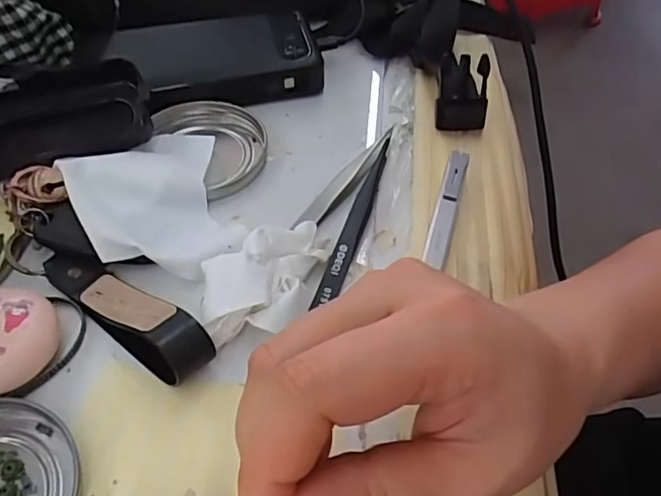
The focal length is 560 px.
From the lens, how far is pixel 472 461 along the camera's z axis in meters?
0.151

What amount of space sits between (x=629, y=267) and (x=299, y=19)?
0.263 meters

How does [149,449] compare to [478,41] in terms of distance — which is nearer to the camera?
[149,449]

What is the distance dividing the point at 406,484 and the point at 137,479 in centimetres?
12.2

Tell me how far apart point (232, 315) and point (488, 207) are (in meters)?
0.149

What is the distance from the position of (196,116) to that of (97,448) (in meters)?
0.206

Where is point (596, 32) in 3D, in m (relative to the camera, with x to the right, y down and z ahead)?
(0.928, -0.753, 1.944)

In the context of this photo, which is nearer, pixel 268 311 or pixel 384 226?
pixel 268 311

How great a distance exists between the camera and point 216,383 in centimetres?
24.0

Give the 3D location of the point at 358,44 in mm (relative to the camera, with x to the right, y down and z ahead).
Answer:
(20, -144, 394)

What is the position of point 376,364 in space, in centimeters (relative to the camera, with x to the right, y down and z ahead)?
(1.1, 2.8, 13.1)

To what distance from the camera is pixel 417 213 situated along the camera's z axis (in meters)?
0.299

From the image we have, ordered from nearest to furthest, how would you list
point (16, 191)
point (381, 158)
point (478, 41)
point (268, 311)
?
point (268, 311) < point (16, 191) < point (381, 158) < point (478, 41)

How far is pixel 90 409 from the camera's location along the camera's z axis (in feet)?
0.770

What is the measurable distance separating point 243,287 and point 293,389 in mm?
123

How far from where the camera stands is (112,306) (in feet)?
0.827

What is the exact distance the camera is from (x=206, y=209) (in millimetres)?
302

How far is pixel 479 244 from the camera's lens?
0.280 metres

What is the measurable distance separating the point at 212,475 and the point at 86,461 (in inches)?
2.03

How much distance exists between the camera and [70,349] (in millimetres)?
247

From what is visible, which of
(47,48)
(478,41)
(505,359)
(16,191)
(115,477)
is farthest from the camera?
(478,41)

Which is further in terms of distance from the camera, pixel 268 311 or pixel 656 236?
pixel 656 236

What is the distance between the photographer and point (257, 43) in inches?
14.57
